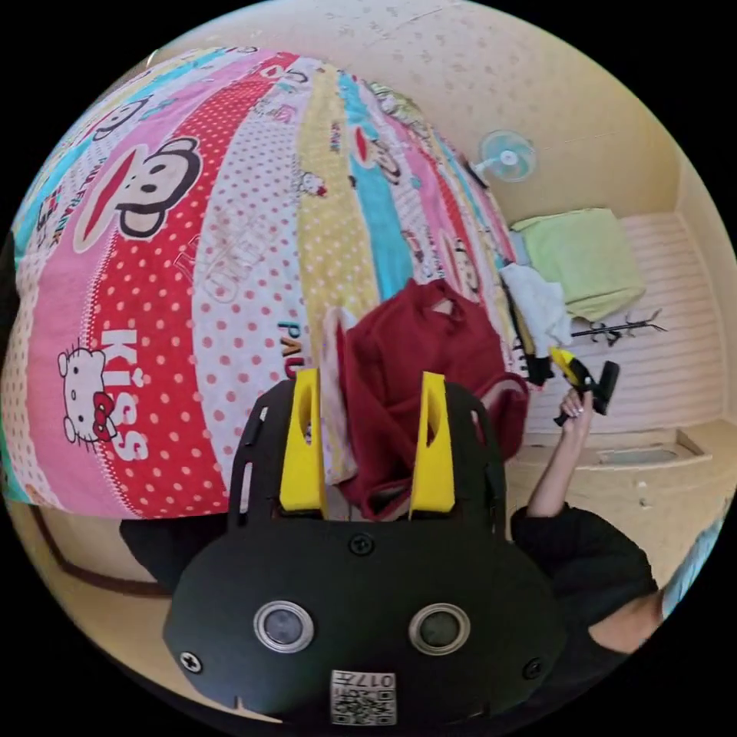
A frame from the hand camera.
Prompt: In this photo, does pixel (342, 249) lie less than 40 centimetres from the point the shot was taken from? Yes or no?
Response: yes

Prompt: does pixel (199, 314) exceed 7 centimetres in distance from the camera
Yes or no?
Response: yes

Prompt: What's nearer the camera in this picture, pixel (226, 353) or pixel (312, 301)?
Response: pixel (226, 353)

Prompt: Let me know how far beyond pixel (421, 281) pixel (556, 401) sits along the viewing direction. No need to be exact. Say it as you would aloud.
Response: one hundred fifty-five centimetres

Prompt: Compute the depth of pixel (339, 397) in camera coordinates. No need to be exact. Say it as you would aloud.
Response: twenty-three centimetres

